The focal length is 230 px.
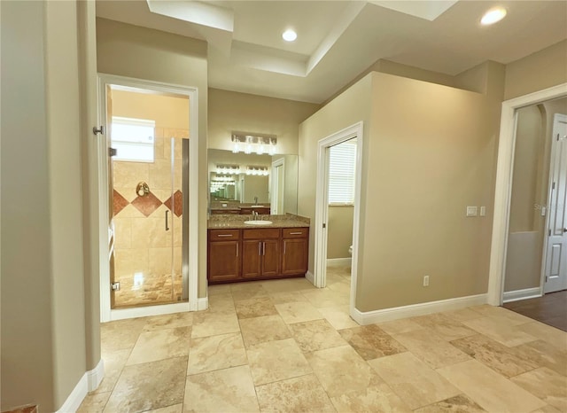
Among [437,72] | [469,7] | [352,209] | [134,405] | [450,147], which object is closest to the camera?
[134,405]

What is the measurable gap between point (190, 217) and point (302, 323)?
1.72m

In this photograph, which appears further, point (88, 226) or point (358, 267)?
point (358, 267)

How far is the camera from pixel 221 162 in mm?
3850

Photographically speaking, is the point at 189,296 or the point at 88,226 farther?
the point at 189,296

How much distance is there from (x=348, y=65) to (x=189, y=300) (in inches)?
140

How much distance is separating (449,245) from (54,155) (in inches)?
145

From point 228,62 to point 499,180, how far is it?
3.80 m

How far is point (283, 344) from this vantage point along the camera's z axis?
2088 mm

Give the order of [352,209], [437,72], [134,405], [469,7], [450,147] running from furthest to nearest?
[352,209] → [437,72] → [450,147] → [469,7] → [134,405]

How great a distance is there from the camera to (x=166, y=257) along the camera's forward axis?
10.8 ft

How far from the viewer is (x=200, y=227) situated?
104 inches

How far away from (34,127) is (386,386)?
8.80 feet

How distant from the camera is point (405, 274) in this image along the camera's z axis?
2592 mm

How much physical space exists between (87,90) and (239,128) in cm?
246

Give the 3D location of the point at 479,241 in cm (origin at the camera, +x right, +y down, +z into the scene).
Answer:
(254, 45, 293)

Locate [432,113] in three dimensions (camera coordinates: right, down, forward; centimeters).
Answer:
(169, -105, 256)

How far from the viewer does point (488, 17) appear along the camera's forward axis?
213cm

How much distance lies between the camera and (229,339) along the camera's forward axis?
214 centimetres

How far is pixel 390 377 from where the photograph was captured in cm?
173

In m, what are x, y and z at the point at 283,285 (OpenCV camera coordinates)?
(-0.01, 1.23, 3.52)

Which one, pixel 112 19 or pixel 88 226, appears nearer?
pixel 88 226

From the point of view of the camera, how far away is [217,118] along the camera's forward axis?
370 centimetres
